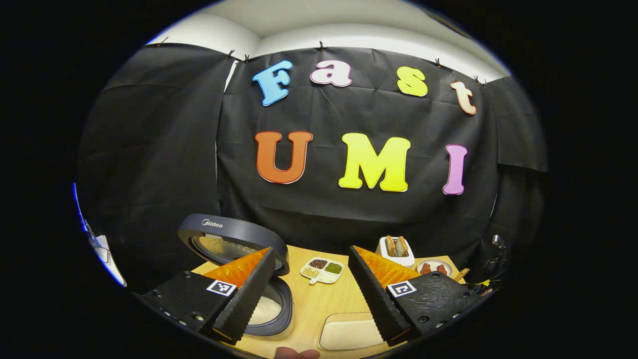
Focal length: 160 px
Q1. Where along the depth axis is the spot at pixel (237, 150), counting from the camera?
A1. about 81.2 centimeters

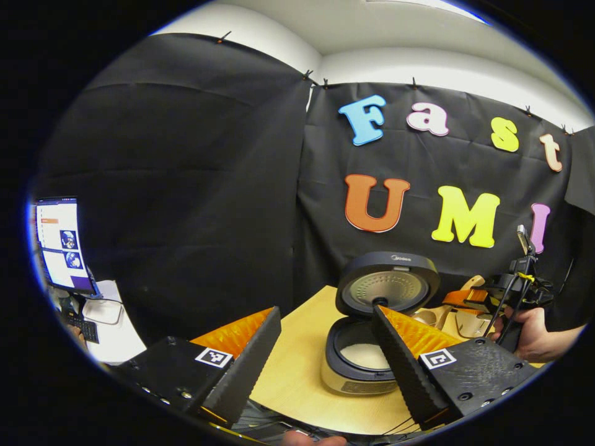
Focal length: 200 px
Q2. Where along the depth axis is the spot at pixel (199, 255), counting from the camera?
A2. about 70.6 centimeters

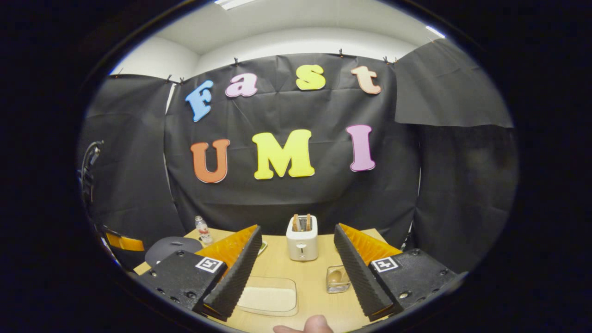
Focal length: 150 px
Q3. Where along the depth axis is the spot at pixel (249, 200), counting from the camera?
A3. about 87.2 centimeters

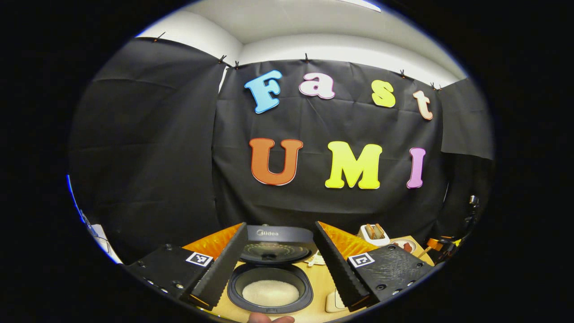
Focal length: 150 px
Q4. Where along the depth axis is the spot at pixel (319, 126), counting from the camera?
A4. about 79.5 centimeters

